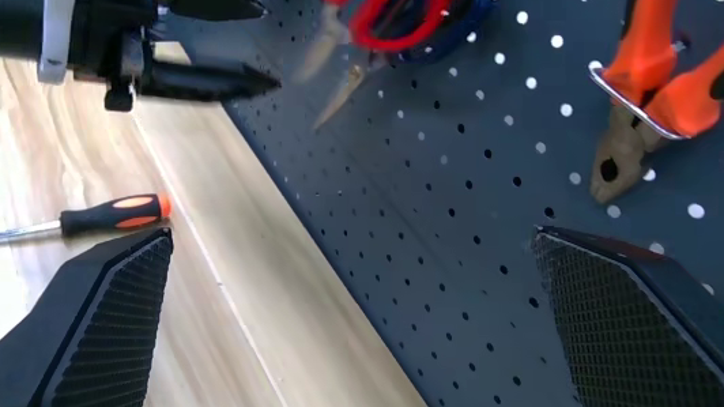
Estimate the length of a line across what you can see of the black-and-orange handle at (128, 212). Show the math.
Actual size ≈ 8.6 cm
Edges: (60, 224), (171, 206)
Size in pixels = √((171 − 60)² + (224 − 206)²) = 112 px
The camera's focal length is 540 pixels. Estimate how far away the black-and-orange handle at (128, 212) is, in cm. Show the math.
Distance = focal length × actual size ÷ size in pixels = 540 × 8.6 ÷ 112 = 41.5 cm
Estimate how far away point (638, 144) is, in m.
0.218
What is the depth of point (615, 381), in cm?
7.9
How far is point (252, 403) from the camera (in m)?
0.357
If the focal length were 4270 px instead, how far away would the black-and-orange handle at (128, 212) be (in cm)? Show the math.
Distance = focal length × actual size ÷ size in pixels = 4270 × 8.6 ÷ 112 = 327.9 cm
